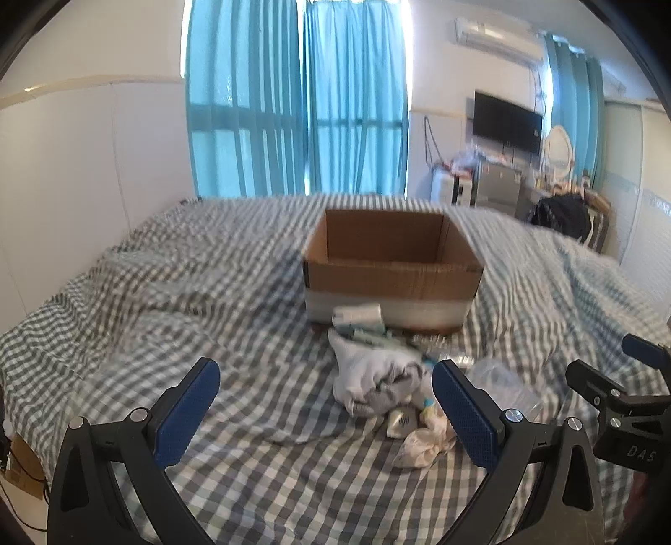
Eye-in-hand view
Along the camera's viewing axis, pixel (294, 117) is one hundred seventy-four centimetres out.
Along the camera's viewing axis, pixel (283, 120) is one hundred fifty-four centimetres out.
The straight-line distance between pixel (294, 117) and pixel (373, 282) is two hundred one centimetres.
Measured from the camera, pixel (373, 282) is twenty-eight centimetres away.
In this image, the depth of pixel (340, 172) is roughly two hundred twenty-five centimetres.
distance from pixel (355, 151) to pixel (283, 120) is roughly eighty-three centimetres
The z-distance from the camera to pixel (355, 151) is two hundred thirteen centimetres.
